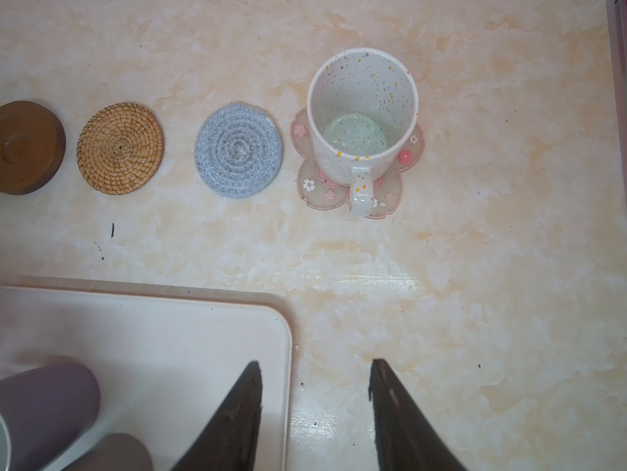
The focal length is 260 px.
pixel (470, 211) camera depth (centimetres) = 29
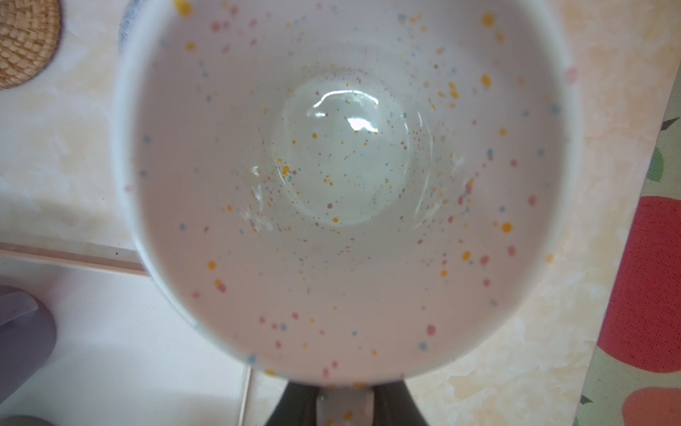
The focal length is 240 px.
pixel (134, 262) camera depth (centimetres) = 20
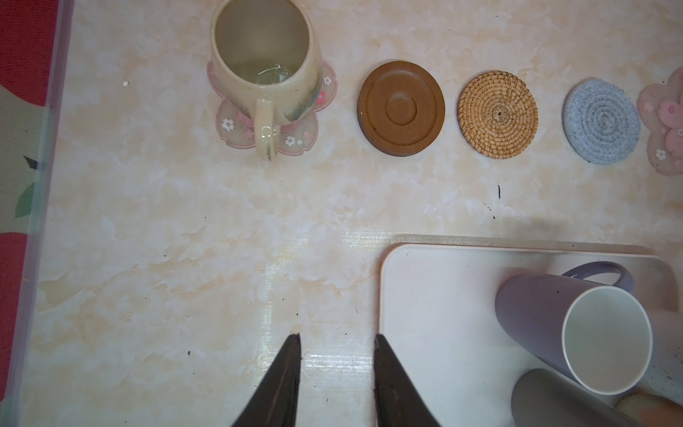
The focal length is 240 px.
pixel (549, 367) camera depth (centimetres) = 29
